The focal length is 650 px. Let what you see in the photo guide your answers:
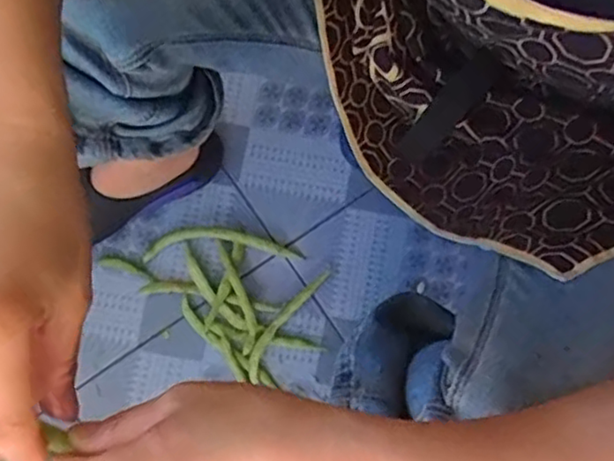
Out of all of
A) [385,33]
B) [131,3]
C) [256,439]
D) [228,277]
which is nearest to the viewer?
[256,439]

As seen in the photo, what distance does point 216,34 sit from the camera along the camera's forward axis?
0.419 metres

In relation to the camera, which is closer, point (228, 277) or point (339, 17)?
point (339, 17)

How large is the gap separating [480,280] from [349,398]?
36.4cm

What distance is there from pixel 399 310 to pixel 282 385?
24.1 centimetres

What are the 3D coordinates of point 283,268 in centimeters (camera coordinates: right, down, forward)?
(-2.8, 4.5, 78.0)

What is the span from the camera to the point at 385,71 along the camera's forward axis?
46.5 cm

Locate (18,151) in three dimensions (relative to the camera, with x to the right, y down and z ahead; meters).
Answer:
(-0.115, -0.031, 0.258)

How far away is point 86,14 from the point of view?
0.367m

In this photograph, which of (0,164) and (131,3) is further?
(131,3)

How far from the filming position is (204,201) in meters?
0.790

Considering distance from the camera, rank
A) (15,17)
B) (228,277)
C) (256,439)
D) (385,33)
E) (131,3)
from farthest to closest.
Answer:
(228,277), (385,33), (131,3), (15,17), (256,439)

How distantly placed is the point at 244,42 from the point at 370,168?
0.495 ft

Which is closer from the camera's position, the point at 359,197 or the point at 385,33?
the point at 385,33

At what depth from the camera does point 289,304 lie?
761mm

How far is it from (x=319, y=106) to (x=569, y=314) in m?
0.535

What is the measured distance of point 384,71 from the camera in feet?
1.532

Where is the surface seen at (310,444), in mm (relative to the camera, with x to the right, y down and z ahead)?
(1, 78, 238)

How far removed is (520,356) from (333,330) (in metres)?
0.450

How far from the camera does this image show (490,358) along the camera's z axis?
343mm

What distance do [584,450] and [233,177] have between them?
605mm

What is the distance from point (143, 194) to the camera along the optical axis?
2.393 ft

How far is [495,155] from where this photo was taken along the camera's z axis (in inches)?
19.96
